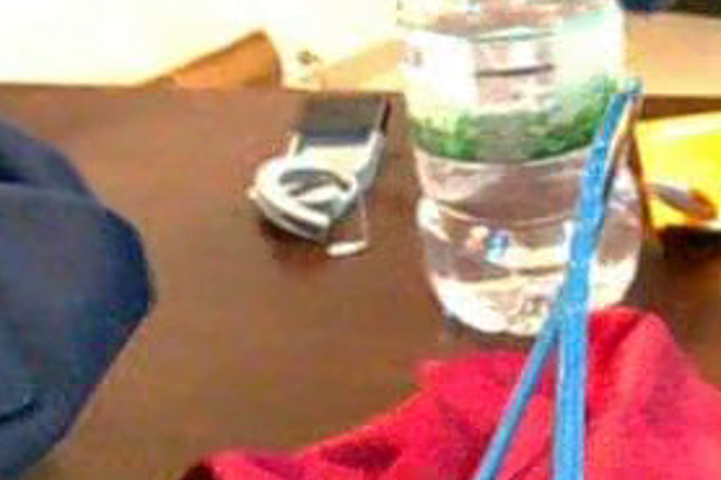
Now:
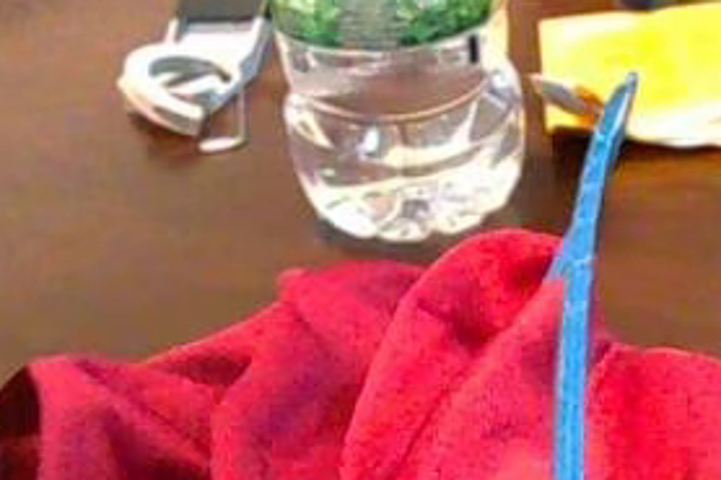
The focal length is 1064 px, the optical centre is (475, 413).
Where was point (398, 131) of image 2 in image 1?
[523, 233]
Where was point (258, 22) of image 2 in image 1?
[374, 134]
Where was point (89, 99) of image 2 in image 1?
[222, 209]
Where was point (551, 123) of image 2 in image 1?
[660, 221]
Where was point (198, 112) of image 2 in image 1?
[323, 219]
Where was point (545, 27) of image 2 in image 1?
[645, 127]
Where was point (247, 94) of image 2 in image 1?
[367, 201]
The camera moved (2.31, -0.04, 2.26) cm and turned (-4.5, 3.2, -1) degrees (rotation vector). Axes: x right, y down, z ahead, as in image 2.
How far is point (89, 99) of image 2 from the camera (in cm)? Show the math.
Same point in image 1: (222, 209)
Lens distortion: small
With the camera's turn undone = (222, 209) rotated by (4.5, -3.2, 1) degrees = (157, 112)
Parallax in x = 157 - 89 = 68 px
Pixels from centre = 157 - 475 = -318 px
Depth = (focal length · move right - pixels from centre · move ahead) / parallax = (1064 · 2.31 - (-318) · 2.26) / 68 = (2457.84 - (-718.68)) / 68 = 3176.52 / 68 = 46.7 cm
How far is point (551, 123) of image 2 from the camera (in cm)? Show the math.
Same point in image 1: (660, 221)
Lens distortion: small
With the camera's turn undone = (660, 221) rotated by (4.5, -3.2, 1) degrees = (606, 138)
Parallax in x = 606 - 551 = 55 px
Pixels from centre = 606 - 475 = 131 px
Depth = (focal length · move right - pixels from centre · move ahead) / parallax = (1064 · 2.31 - 131 · 2.26) / 55 = (2457.84 - 296.06) / 55 = 2161.78 / 55 = 39.3 cm
